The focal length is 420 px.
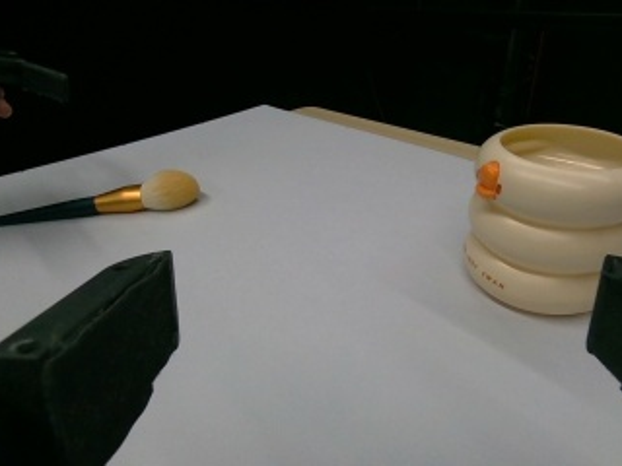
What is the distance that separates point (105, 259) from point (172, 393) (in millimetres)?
169

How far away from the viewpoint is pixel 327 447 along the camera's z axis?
0.201 m

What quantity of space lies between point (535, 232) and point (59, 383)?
237 millimetres

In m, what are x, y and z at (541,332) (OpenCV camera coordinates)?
(0.139, 0.060, 0.245)

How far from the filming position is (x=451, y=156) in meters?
0.485

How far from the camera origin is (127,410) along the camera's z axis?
2.85 inches

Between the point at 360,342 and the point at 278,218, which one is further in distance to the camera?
the point at 278,218

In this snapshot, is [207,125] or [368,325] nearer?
[368,325]

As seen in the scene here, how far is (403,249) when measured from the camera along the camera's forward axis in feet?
1.100

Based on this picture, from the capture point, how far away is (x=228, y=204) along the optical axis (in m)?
0.430

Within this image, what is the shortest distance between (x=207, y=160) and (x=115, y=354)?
0.498 metres

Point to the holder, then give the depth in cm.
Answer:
(558, 220), 22.1 cm

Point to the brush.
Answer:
[111,202]

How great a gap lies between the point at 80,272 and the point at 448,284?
287mm

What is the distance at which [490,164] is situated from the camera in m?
0.241

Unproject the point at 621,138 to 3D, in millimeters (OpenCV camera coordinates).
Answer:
(194, -59, 249)

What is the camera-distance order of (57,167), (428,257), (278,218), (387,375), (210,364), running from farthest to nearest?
1. (57,167)
2. (278,218)
3. (428,257)
4. (210,364)
5. (387,375)

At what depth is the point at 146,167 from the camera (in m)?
0.537

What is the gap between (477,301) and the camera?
0.275 metres
